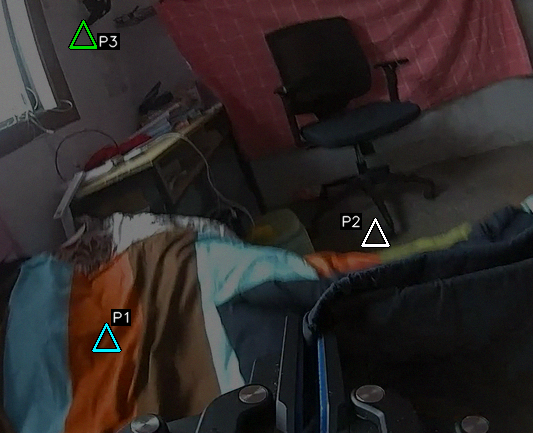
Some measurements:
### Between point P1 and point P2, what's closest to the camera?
point P1

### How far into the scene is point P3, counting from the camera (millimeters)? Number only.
1203

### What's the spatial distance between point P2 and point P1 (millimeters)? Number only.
1222

